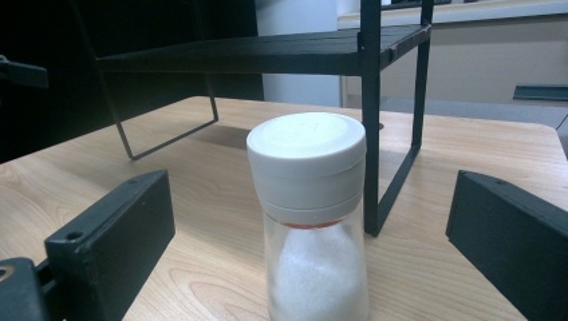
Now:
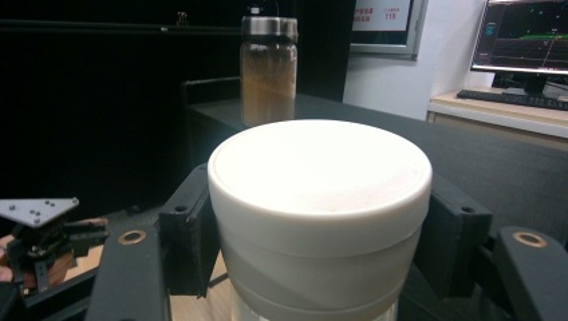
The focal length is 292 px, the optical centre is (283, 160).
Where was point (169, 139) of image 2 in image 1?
[77, 106]
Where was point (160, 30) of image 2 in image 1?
out of view
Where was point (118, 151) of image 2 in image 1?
[14, 127]
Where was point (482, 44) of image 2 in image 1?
out of view
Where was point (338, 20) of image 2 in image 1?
out of view
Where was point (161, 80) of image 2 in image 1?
[47, 36]
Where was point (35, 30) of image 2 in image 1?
out of view
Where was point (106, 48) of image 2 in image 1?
out of view
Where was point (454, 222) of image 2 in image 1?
on the gripper
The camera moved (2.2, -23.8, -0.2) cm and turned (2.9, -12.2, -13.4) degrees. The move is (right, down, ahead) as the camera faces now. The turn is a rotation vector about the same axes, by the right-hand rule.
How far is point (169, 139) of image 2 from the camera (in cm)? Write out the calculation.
Same point in image 1: (77, 106)
Lens distortion: small
Without the rotation = (77, 106) rotated by (-2.9, 12.2, 13.4) degrees = (174, 92)
Disparity in y = 92 - 139 = -47 px
Pixels from centre = 92 - 160 = -68 px
Depth = (focal length · move down - pixels from centre · move ahead) / disparity = (292 · (-23.8) - (-68) · (-0.2)) / (-47) = (-6949.6 - 13.6) / (-47) = -6963.2 / (-47) = 148.2 cm
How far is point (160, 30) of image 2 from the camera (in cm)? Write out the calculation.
Same point in image 1: out of view, so can't triangulate
Depth by eye ≈ 125.1 cm
